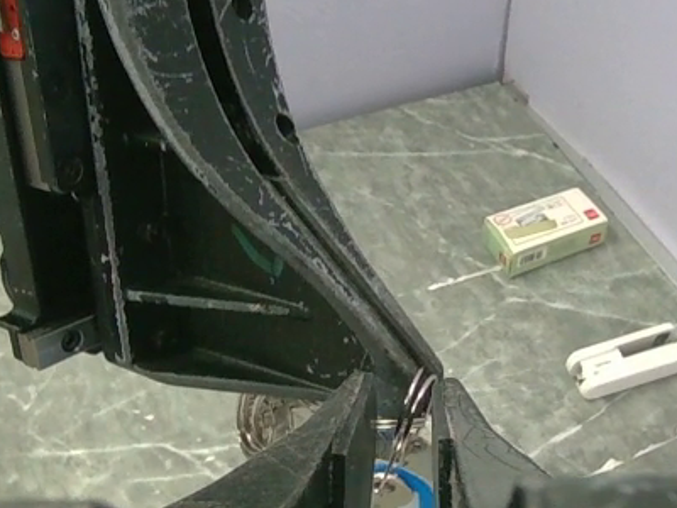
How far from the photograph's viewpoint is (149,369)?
18.3 cm

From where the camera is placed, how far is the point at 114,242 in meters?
0.172

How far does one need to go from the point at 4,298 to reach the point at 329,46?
0.427m

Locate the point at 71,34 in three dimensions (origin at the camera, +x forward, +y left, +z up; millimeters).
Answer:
(158, 58, 48)

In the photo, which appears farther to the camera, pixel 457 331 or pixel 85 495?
pixel 457 331

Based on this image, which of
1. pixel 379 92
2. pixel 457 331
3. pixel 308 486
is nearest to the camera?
pixel 308 486

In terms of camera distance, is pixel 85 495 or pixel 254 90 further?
pixel 85 495

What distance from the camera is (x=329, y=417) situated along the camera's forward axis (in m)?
0.112

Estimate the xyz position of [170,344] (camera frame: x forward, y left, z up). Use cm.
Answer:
(18.9, 4.6, -2.5)

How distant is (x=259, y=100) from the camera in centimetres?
18.0

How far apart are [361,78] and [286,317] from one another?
27.28 inches

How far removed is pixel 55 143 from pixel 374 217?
1.825 feet

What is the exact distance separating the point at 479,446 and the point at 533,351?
20.06 inches

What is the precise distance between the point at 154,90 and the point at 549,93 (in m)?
0.722

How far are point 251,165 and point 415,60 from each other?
0.709 m

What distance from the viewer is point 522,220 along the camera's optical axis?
0.635 meters

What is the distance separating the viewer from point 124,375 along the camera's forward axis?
599 mm

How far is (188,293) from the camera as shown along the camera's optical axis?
17.9 cm

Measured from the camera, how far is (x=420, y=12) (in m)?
0.790

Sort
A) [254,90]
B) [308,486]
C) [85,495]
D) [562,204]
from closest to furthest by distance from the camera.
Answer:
[308,486] < [254,90] < [85,495] < [562,204]

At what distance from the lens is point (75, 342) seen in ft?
0.602

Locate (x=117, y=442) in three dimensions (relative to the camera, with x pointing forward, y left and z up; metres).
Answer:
(0.555, 0.177, -0.153)

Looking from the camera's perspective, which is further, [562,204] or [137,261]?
[562,204]
